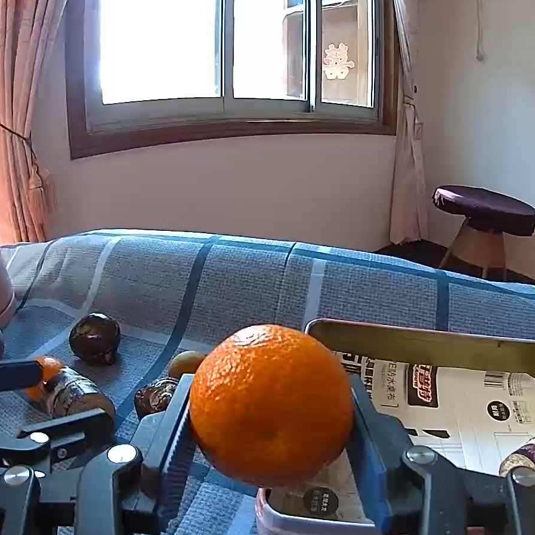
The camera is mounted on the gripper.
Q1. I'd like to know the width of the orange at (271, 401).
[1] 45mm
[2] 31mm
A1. [1]

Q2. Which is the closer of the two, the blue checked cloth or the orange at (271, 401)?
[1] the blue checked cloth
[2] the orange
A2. [2]

